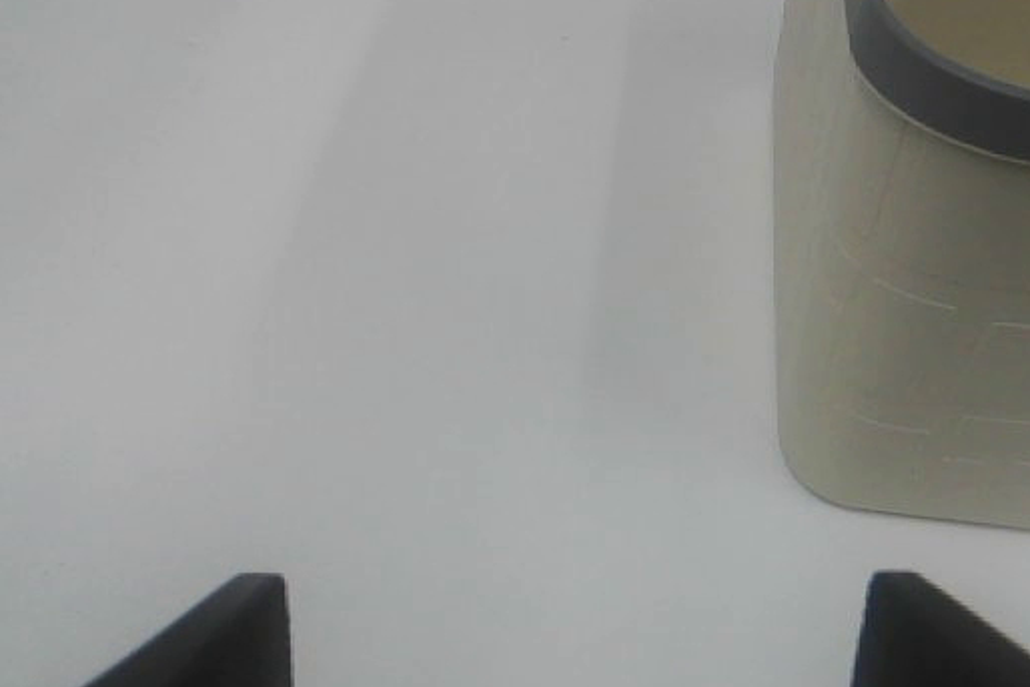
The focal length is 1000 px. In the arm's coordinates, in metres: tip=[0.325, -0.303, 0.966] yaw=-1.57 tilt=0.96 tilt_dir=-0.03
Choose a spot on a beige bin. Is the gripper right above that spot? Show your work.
Beige bin: at (994, 103)
Going straight down, the gripper lands: below the picture
Error right in the picture ≈ 0.110 m
Error up in the picture ≈ 0.158 m
Picture right, in the arm's axes = (cos(yaw), sin(yaw)) = (cos(-1.57), sin(-1.57)) = (0.001, -1.000)
Picture up, in the arm's axes = (-sin(yaw), cos(yaw)) = (1.000, 0.001)
Move = error right · picture right + error up · picture up = 0.110 · (0.001, -1.000) + 0.158 · (1.000, 0.001) = (0.158, -0.110) m
Goal = tip + move = (0.325, -0.303) + (0.158, -0.110) = (0.483, -0.413) m
Distance to move = √(0.158² + (-0.110)²) = 0.193 m
Lined up (within 0.02 m)? 0.193 ≥ 0.02, so no
